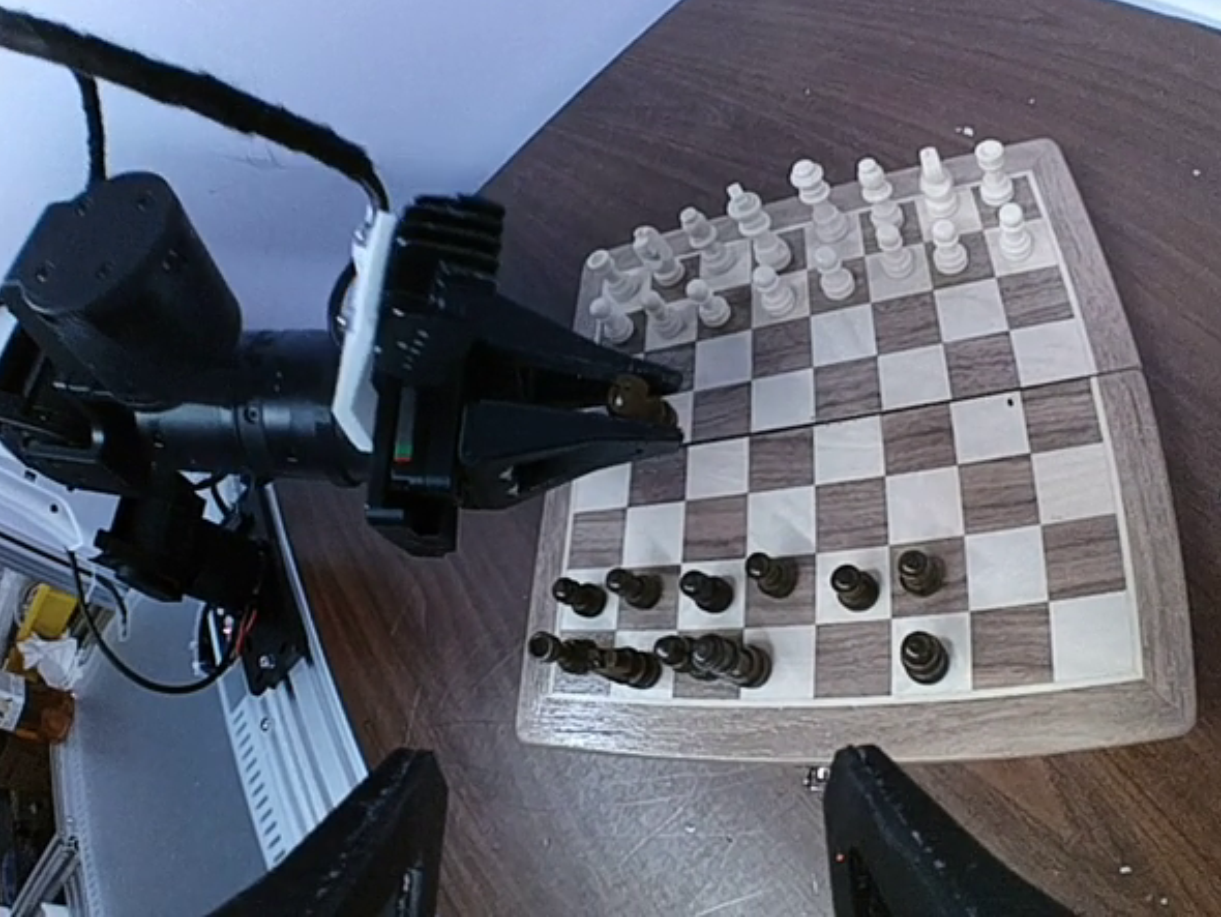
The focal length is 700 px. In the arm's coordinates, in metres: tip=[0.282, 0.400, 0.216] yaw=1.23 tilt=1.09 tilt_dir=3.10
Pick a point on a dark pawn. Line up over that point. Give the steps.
Dark pawn: at (924, 648)
Where the gripper would land: (887, 796)
Gap right in the picture: about 0.026 m
Gap up in the picture: about 0.050 m
Picture right, in the arm's axes = (cos(yaw), sin(yaw)) = (cos(1.23), sin(1.23)) = (0.334, 0.942)
Picture up, in the arm's axes = (-sin(yaw), cos(yaw)) = (-0.942, 0.334)
Move = gap right * picture right + gap up * picture up = 0.026 * (0.334, 0.942) + 0.050 * (-0.942, 0.334) = (-0.038, 0.041) m
Goal = tip + move = (0.282, 0.400) + (-0.038, 0.041) = (0.244, 0.441) m
Distance to move = sqrt((-0.038)^2 + 0.041^2) = 0.056 m
Lined up to begin with (within 0.02 m)? 0.056 >= 0.02, so no
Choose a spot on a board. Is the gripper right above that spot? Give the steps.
Board: at (959, 419)
Where the gripper would land: (887, 796)
Gap right in the picture: about 0.059 m
Gap up in the picture: about 0.141 m
Picture right, in the arm's axes = (cos(yaw), sin(yaw)) = (cos(1.23), sin(1.23)) = (0.334, 0.942)
Picture up, in the arm's axes = (-sin(yaw), cos(yaw)) = (-0.942, 0.334)
Move = gap right * picture right + gap up * picture up = 0.059 * (0.334, 0.942) + 0.141 * (-0.942, 0.334) = (-0.113, 0.103) m
Goal = tip + move = (0.282, 0.400) + (-0.113, 0.103) = (0.169, 0.503) m
Distance to move = sqrt((-0.113)^2 + 0.103^2) = 0.153 m
Lined up (within 0.02 m)? 0.153 >= 0.02, so no
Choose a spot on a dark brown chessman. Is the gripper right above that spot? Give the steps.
Dark brown chessman: at (853, 586)
Where the gripper would land: (887, 796)
Gap right in the picture: about 0.006 m, after correcting for the viewing angle (in raw pixels, the point is left of the landing spot)
Gap up in the picture: about 0.075 m
Picture right, in the arm's axes = (cos(yaw), sin(yaw)) = (cos(1.23), sin(1.23)) = (0.334, 0.942)
Picture up, in the arm's axes = (-sin(yaw), cos(yaw)) = (-0.942, 0.334)
Move = gap right * picture right + gap up * picture up = 0.006 * (0.334, 0.942) + 0.075 * (-0.942, 0.334) = (-0.069, 0.031) m
Goal = tip + move = (0.282, 0.400) + (-0.069, 0.031) = (0.213, 0.431) m
Distance to move = sqrt((-0.069)^2 + 0.031^2) = 0.076 m
Lined up (within 0.02 m)? 0.076 >= 0.02, so no
